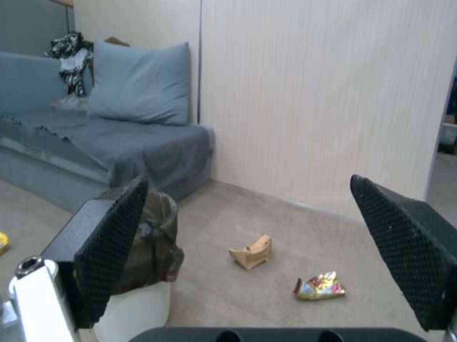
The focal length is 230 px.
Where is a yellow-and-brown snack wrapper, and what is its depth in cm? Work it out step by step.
Location: (322, 286)
Opposite edges: (294, 292), (340, 282)
Span in the image = √((340 - 294)² + (292 - 282)²) = 47 px
True span ≈ 17.0 cm
Depth = focal length · true span / span in the image = 230 · 17.0 / 47 = 83.2 cm
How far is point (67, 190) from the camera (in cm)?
116.6
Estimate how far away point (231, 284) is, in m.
0.822
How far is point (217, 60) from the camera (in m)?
1.534
